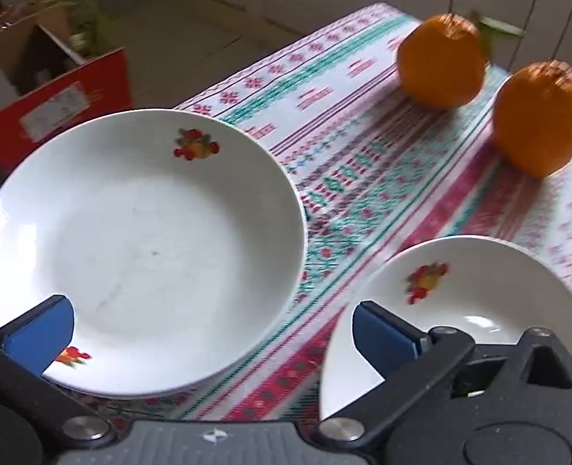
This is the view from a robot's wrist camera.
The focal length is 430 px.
Prompt: In three-dimensional space, how far apart are the spot at (133, 339) and the spot at (487, 437) (centimetres)?
Response: About 19.6 cm

Prompt: which is deeper the spot at (520, 152) or the spot at (505, 274)
Response: The spot at (520, 152)

Prompt: Which is the far one, the spot at (133, 339) or the spot at (568, 173)?
Response: The spot at (568, 173)

Prompt: I'm checking: the spot at (28, 101) further than 100 cm from the camera? Return a boolean.
Response: False

Prompt: What's the distance from my viewpoint to the spot at (487, 437) (centimetres)?
Response: About 5.5 cm

Prompt: Can you tell how far the spot at (474, 367) is from the camera (centimetres)?
Response: About 8.6 cm

